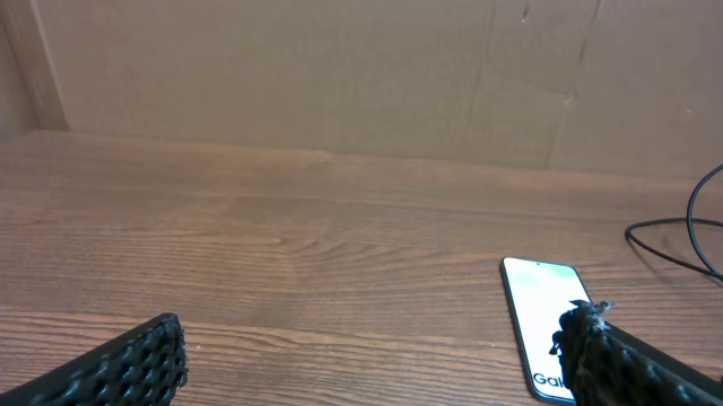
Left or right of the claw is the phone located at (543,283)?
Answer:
right
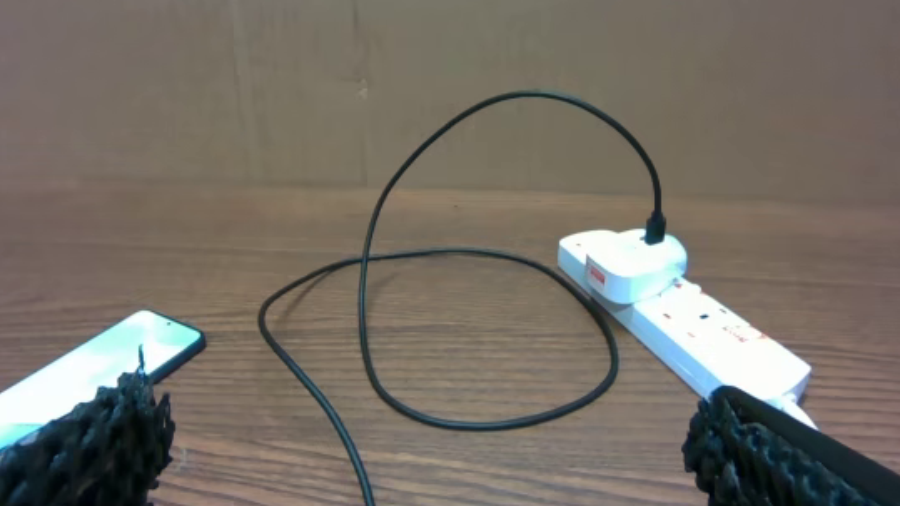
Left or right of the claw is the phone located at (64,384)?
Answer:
left
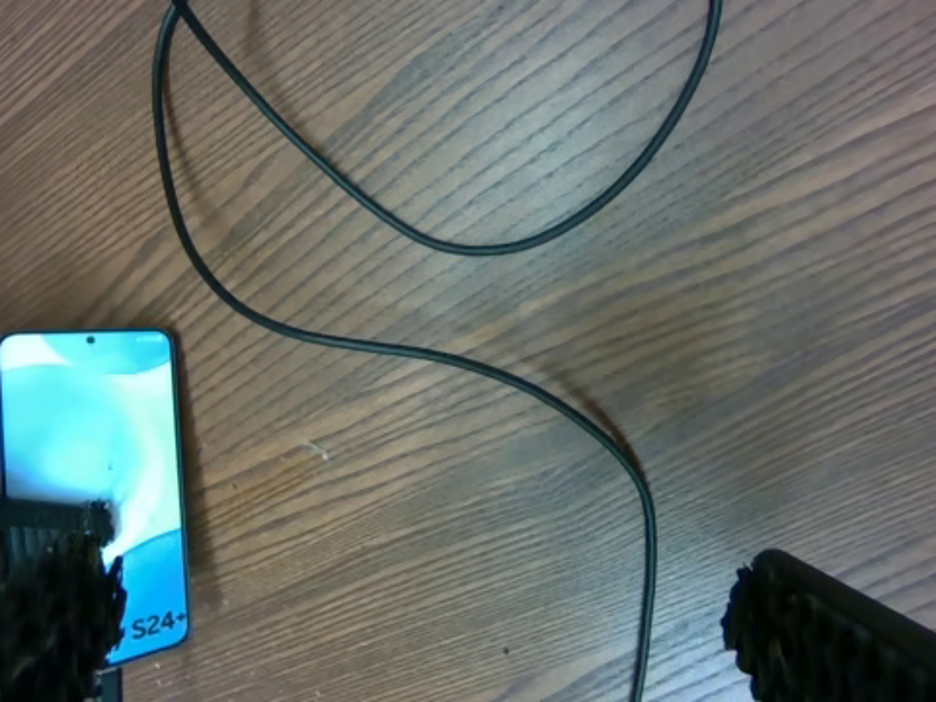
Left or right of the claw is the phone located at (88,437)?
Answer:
left
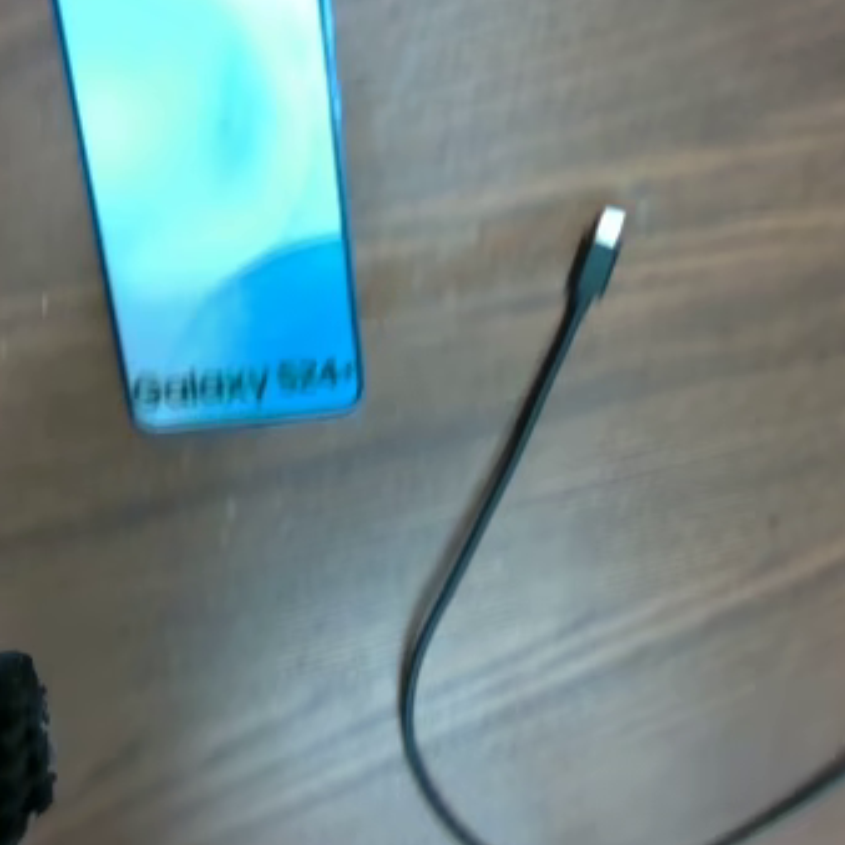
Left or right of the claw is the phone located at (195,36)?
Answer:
left
